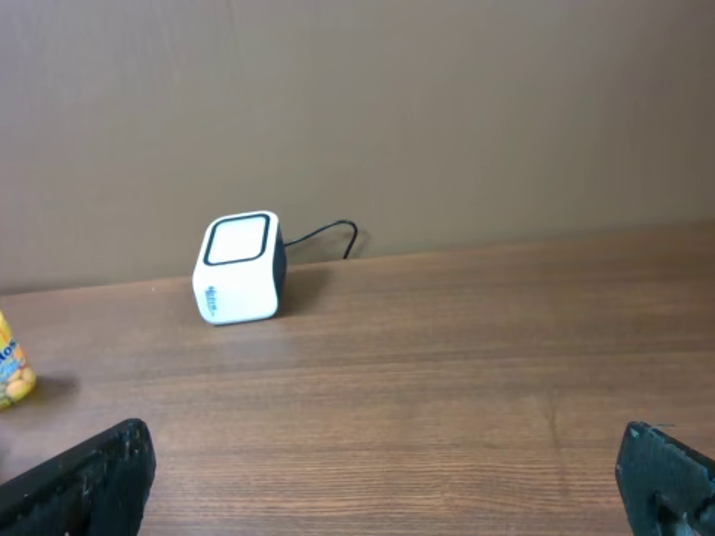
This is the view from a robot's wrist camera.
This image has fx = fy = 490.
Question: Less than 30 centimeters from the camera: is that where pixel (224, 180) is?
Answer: no

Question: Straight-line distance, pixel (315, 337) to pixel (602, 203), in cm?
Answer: It's about 38.9 centimeters.

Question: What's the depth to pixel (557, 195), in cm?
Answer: 58.6 centimeters.

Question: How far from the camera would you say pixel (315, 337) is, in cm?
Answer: Roughly 48.7 centimeters from the viewpoint.

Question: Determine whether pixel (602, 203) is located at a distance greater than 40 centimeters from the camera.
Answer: yes

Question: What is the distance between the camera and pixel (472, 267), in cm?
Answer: It's about 56.7 centimeters away.

